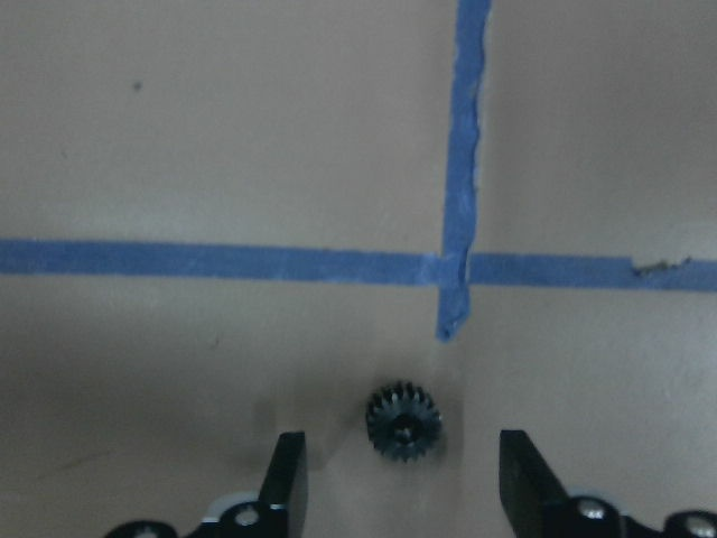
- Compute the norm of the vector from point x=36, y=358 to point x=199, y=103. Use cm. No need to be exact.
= 9
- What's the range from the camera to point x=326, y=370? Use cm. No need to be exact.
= 16
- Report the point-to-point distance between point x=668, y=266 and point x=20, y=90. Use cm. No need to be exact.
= 20
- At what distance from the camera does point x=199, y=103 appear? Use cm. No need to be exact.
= 14
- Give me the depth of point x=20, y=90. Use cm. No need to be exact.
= 14
